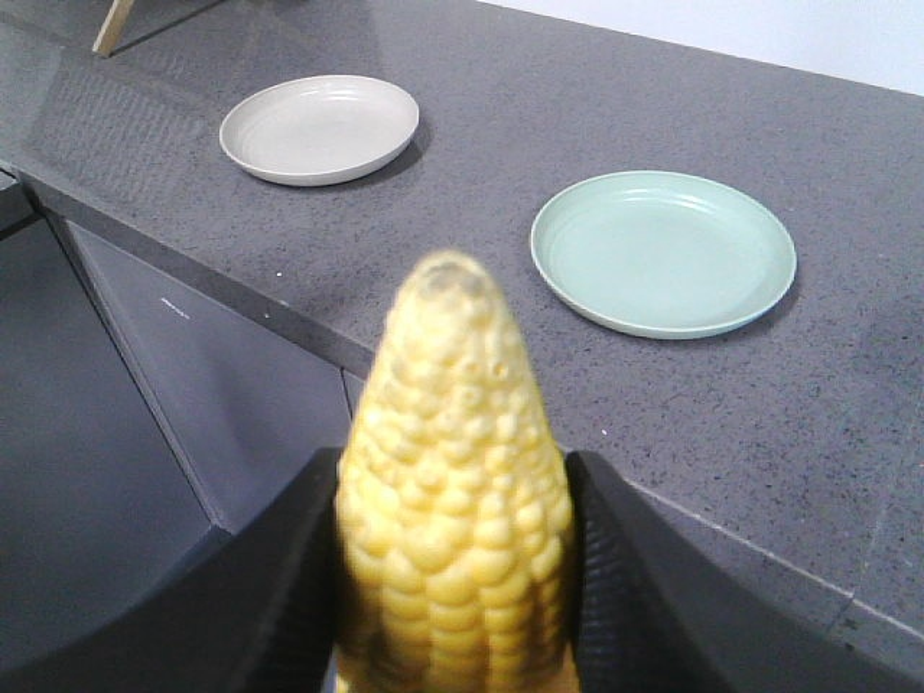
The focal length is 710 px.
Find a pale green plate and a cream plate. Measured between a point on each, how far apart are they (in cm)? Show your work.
Pale green plate: at (656, 253), depth ≈ 57.9 cm
Cream plate: at (328, 129), depth ≈ 75.3 cm
Gap in the image plane ≈ 33.2 cm
Depth gap = 75.3 − 57.9 = 17.4 cm
Straight-line distance = √(gap in the image plane² + depth gap²) = √(33.2² + 17.4²) = 37.5 cm
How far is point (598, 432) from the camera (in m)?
0.46
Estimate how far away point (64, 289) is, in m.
0.83
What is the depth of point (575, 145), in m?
0.71
